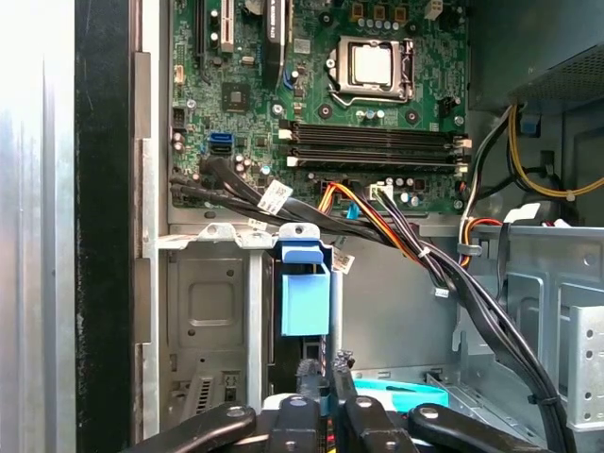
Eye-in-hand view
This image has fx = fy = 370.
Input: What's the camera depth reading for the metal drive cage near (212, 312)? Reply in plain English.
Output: Looks like 30.4cm.
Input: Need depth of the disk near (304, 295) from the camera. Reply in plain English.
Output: 15.9cm or so.
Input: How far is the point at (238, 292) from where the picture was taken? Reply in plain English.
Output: Roughly 30.7cm.
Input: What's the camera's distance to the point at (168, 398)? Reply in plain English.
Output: Estimated at 26.6cm.
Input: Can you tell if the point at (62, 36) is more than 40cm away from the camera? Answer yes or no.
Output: No.
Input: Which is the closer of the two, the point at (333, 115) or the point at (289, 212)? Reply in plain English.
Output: The point at (289, 212) is the nearer one.
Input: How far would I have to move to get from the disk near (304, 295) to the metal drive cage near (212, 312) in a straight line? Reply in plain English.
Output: My estimate is 16.7cm.
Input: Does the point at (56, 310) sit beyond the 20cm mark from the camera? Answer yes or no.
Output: Yes.
